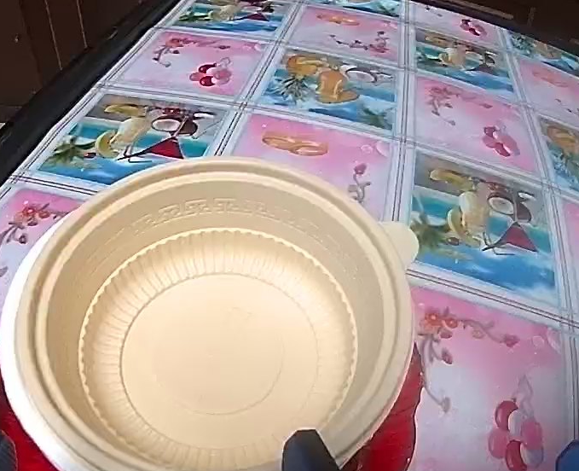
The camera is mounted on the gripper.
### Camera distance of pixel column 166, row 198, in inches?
9.0 in.

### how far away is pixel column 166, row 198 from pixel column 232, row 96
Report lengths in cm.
27.8 cm.

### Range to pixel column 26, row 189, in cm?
37.0 cm.

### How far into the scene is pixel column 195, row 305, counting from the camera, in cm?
23.4 cm.

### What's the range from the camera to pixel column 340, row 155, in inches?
17.0 in.

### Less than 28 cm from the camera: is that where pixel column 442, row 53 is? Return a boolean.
False

